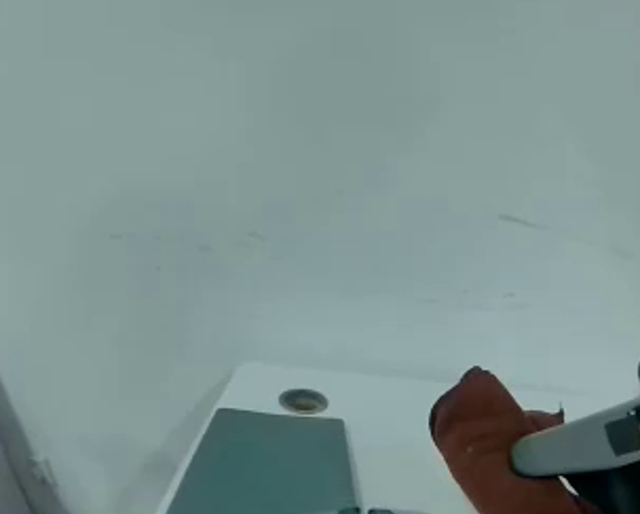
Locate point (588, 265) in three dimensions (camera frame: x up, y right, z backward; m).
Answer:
(0.018, 0.511, -0.503)

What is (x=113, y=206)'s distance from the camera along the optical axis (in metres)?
0.551

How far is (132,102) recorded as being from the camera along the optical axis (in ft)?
1.774

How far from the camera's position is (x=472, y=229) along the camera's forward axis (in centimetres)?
51.6

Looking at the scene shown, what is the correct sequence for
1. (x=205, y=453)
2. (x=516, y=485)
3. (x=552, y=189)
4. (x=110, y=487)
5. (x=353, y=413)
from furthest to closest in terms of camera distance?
1. (x=110, y=487)
2. (x=552, y=189)
3. (x=353, y=413)
4. (x=205, y=453)
5. (x=516, y=485)

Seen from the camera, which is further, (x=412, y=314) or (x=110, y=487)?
(x=110, y=487)

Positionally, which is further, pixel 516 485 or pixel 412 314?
pixel 412 314

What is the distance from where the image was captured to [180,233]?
0.546m

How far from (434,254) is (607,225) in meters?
0.371

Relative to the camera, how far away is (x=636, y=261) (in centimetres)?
49.5

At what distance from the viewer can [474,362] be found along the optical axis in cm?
52.1

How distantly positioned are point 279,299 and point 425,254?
0.255 metres

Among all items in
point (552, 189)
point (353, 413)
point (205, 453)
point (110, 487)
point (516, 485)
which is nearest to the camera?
point (516, 485)

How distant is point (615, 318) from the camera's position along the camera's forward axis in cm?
50.0

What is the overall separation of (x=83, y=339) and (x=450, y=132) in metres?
0.771

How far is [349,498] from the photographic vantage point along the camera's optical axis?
221mm

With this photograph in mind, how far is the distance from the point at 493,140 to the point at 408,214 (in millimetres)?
197

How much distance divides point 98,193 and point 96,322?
0.238 meters

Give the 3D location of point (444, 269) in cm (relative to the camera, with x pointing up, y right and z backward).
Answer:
(-1.5, 20.9, -52.1)

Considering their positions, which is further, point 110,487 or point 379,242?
point 110,487

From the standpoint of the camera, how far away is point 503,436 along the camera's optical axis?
15.9 centimetres

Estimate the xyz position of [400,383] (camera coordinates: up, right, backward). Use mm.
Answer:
(-208, 134, -490)

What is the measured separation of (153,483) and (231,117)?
30.06 inches
